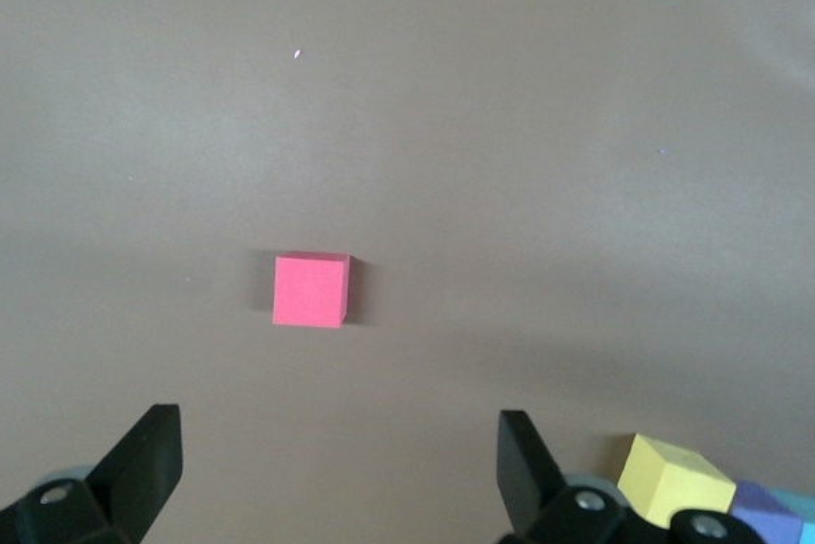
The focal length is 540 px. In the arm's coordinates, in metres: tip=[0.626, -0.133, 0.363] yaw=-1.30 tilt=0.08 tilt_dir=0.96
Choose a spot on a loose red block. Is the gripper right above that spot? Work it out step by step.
Loose red block: at (310, 291)
Going straight down, the gripper lands at: (384, 288)
Offset right in the image ≈ -0.063 m
Offset up in the image ≈ 0.006 m
Image right, in the arm's axes = (cos(yaw), sin(yaw)) = (cos(-1.30), sin(-1.30)) = (0.267, -0.964)
Image up, in the arm's axes = (-sin(yaw), cos(yaw)) = (0.964, 0.267)
Move = offset right × image right + offset up × image up = -0.063 × (0.267, -0.964) + 0.006 × (0.964, 0.267) = (-0.011, 0.062) m
Goal = tip + move = (0.626, -0.133) + (-0.011, 0.062) = (0.615, -0.071) m
Distance to move = √((-0.011)² + 0.062²) = 0.063 m
Lined up (within 0.02 m)? 0.063 ≥ 0.02, so no
